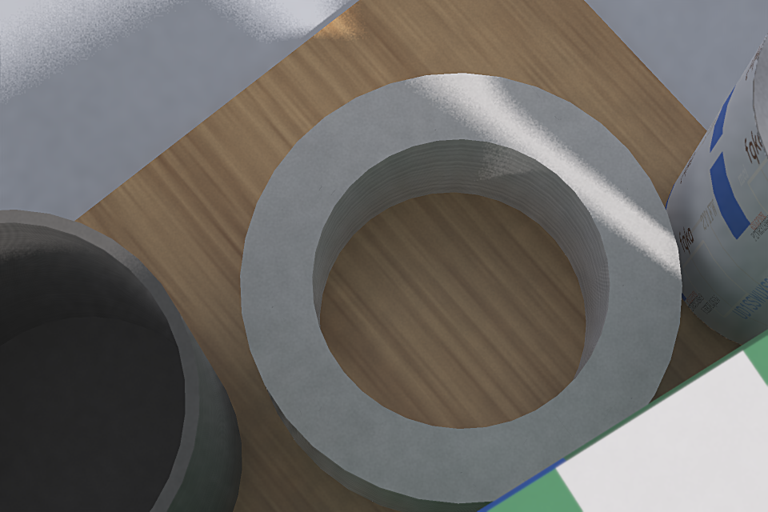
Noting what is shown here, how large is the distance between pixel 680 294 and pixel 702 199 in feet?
0.083

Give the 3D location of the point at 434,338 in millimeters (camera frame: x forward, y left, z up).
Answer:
(439, -14, -24)

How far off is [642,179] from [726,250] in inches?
1.23

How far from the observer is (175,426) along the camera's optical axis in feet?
1.406

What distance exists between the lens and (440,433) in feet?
1.259

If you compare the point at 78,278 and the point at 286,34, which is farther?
the point at 286,34

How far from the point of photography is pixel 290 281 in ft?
1.291

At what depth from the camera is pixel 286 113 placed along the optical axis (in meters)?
0.456

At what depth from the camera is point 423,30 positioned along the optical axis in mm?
462

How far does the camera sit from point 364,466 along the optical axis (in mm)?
382

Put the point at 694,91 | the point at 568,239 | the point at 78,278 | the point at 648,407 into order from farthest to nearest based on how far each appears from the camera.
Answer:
the point at 694,91 → the point at 568,239 → the point at 78,278 → the point at 648,407

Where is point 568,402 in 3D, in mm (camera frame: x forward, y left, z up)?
(386, -46, -37)

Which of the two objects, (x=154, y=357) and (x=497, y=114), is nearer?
(x=497, y=114)

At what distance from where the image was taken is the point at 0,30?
1.526 feet

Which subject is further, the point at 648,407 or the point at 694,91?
the point at 694,91

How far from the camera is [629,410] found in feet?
1.264

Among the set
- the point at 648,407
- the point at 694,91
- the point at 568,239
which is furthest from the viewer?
the point at 694,91

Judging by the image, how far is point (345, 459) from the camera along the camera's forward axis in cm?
38.2

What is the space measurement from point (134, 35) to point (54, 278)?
0.103m

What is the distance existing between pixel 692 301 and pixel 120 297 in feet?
0.516

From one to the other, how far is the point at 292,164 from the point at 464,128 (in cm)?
4.6

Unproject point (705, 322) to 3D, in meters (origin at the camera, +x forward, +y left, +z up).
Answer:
(0.434, -0.090, -0.019)

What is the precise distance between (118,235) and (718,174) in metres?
0.176
